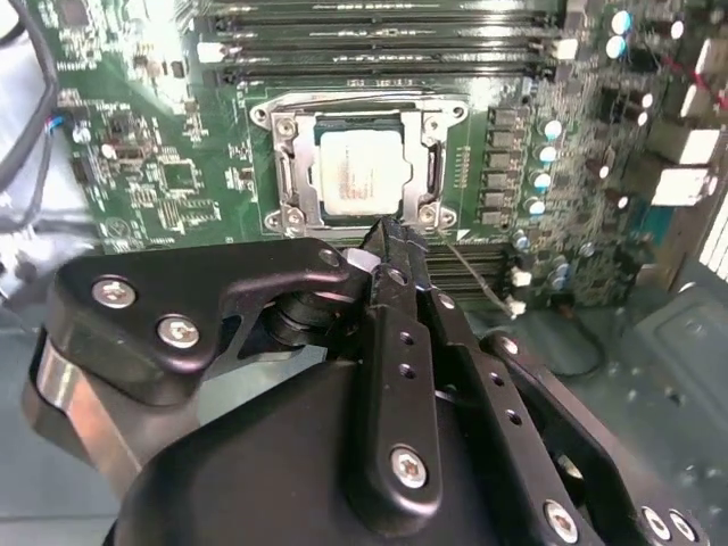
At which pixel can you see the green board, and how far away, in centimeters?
(158,183), 23.0 centimeters

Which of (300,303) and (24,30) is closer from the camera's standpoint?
(300,303)

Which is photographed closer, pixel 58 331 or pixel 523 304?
pixel 58 331

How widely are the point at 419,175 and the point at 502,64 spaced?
0.06 metres

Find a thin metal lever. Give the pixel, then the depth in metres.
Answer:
(485,287), 0.262 metres

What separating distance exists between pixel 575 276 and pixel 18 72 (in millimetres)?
310

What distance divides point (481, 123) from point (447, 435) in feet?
0.57

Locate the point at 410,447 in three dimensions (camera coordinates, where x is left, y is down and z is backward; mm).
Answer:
(-7, 26, -65)

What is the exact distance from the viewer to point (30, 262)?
27.2 cm

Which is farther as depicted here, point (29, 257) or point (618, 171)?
point (29, 257)

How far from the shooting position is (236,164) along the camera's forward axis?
0.741 ft

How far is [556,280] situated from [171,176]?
0.22 metres

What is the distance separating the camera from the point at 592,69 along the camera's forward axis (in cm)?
20.6

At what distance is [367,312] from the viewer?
10.2 cm

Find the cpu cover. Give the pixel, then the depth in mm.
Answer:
(438, 171), 226 mm

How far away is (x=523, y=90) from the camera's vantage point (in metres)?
0.21

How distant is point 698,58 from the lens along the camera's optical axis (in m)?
0.19

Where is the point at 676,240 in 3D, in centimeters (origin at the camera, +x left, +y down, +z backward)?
(-16.1, -1.6, -22.9)

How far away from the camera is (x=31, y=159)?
235mm

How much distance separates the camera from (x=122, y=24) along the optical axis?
192mm
